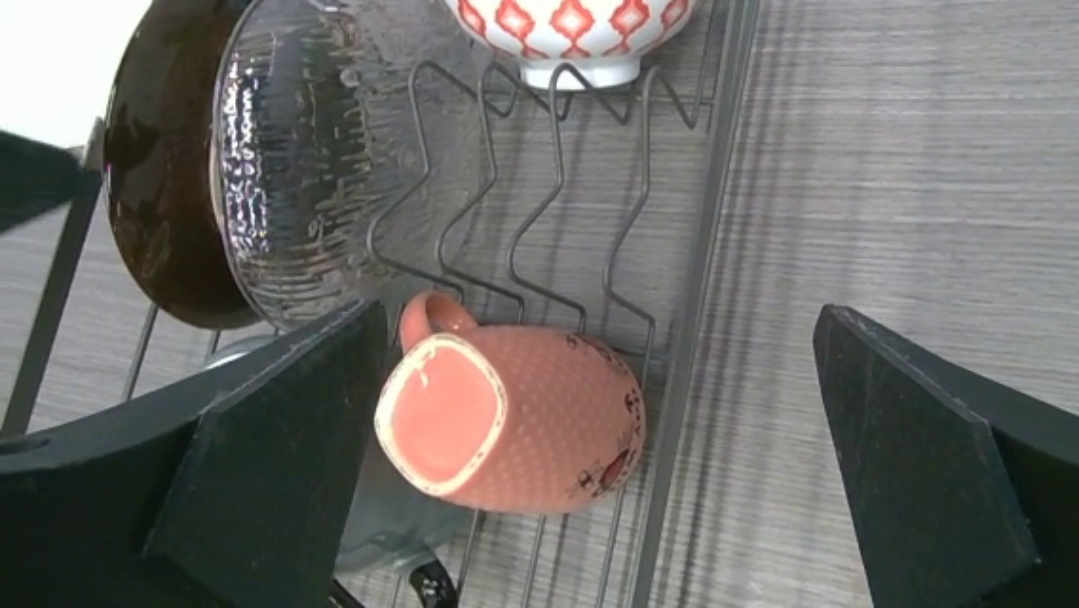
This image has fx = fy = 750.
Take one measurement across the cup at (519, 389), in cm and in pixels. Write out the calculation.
Actual size ≈ 6.2 cm
Edges: (484, 509), (539, 325)
Size in the image = sqrt((539 - 484)^2 + (509 - 325)^2) = 192 px
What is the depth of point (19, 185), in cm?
19.8
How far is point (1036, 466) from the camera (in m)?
0.072
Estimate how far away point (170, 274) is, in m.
0.267
